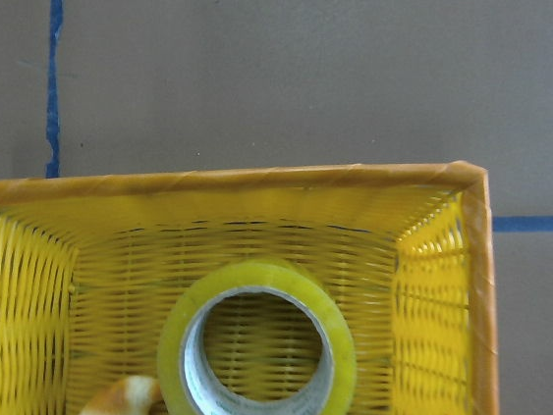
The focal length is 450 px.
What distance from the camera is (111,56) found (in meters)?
0.317

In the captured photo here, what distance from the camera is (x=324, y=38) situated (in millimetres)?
308

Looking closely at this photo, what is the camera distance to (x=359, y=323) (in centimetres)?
29.2

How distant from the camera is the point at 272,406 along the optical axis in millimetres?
281

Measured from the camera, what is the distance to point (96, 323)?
296mm

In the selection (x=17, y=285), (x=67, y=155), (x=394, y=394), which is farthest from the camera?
(x=67, y=155)

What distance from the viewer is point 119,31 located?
1.041 feet

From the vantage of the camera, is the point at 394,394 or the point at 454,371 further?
the point at 394,394

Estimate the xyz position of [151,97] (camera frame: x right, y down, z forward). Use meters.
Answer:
(-0.087, -0.077, 0.315)

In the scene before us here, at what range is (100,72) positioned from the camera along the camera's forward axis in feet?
1.041

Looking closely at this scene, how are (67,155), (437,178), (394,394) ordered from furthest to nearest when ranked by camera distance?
(67,155)
(394,394)
(437,178)

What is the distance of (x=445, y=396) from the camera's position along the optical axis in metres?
0.255

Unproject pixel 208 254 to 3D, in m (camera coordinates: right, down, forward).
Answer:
(-0.044, 0.031, 0.297)

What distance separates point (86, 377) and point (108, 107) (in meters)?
0.181

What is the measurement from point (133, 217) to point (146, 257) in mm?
35

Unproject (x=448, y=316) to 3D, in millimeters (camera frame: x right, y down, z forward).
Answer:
(95, 60, 254)

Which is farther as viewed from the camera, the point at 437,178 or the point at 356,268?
the point at 356,268

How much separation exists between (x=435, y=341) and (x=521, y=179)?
0.123m

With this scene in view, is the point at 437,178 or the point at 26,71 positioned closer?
the point at 437,178

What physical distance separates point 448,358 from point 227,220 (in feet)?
0.497

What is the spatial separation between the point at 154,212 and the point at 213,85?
101 mm

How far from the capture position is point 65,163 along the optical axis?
317 mm

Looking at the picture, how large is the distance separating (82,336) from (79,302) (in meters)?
0.022
